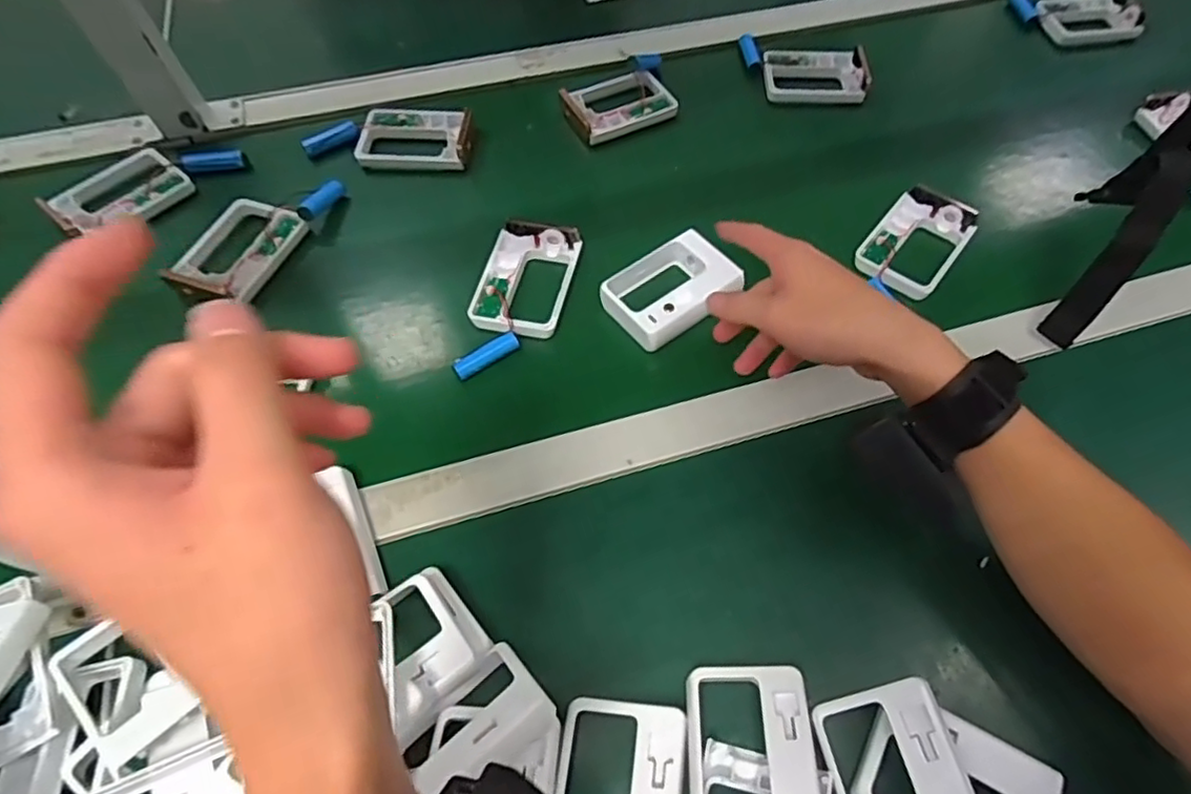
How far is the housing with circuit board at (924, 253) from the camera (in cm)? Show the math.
Opposite edges: (944, 195), (879, 285)
Real size ≈ 9.1 cm
Apparent size = √((944 − 879)² + (285 − 195)²) = 111 px
Focal length ≈ 650 px
Depth = focal length × real size / apparent size = 650 × 9.1 / 111 = 53.3 cm
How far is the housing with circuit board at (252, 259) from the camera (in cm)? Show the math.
Opposite edges: (194, 299), (286, 208)
Real size ≈ 10.4 cm
Apparent size = √((286 − 194)² + (299 − 208)²) = 129 px
Depth = focal length × real size / apparent size = 650 × 10.4 / 129 = 52.4 cm
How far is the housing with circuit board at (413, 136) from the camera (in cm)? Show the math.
Opposite edges: (357, 140), (471, 141)
Real size ≈ 10.4 cm
Apparent size = √((471 − 357)² + (141 − 140)²) = 114 px
Depth = focal length × real size / apparent size = 650 × 10.4 / 114 = 59.3 cm
